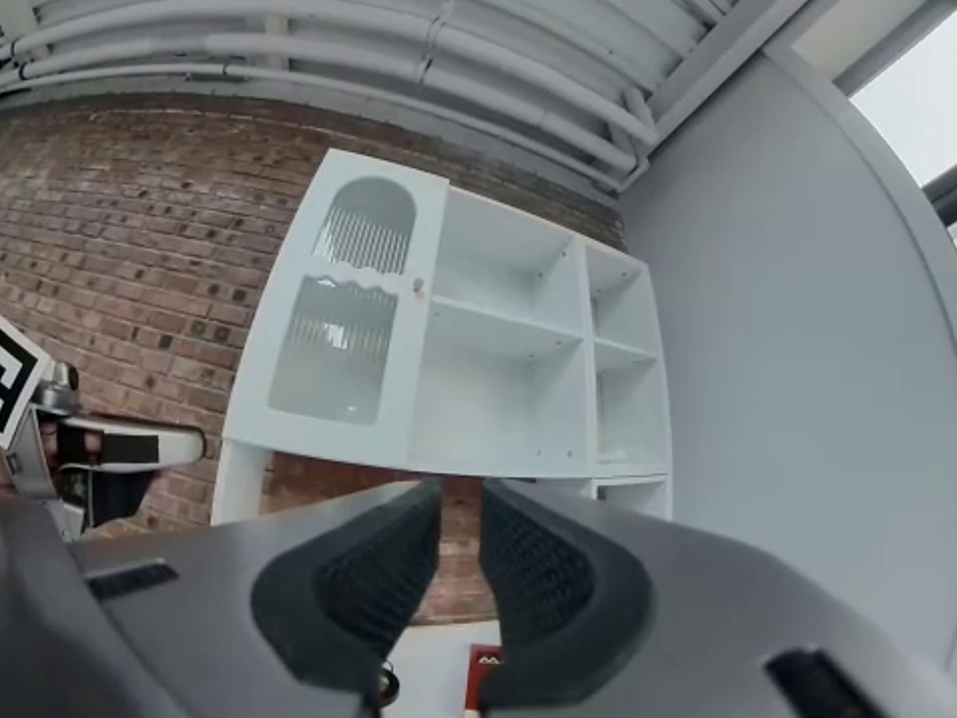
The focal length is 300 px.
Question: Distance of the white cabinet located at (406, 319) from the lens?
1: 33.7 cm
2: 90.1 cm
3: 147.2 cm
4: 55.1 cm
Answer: 4

